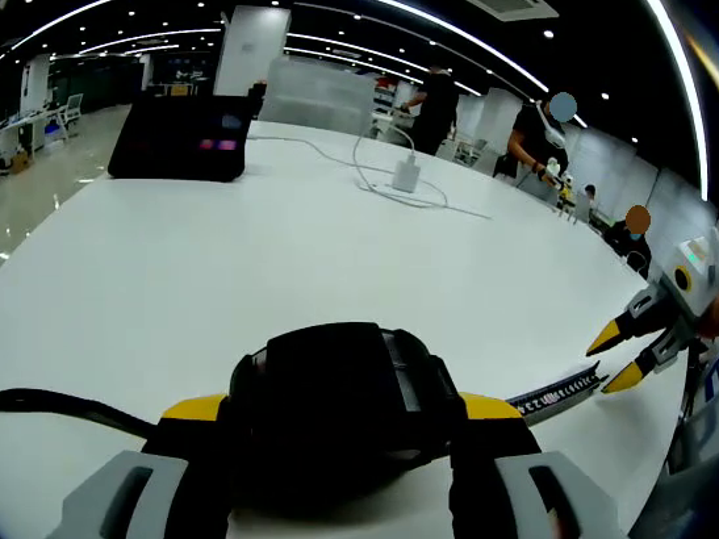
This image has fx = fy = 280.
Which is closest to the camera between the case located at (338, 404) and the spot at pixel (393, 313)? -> The case located at (338, 404)
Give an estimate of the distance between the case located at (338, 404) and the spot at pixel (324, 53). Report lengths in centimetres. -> Around 680.7 cm
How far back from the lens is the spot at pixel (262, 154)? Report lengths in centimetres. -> Around 51.7 cm
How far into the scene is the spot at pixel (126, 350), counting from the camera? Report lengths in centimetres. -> Around 13.0 cm
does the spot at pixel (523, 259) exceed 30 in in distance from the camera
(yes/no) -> No
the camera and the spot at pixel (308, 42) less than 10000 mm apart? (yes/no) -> Yes
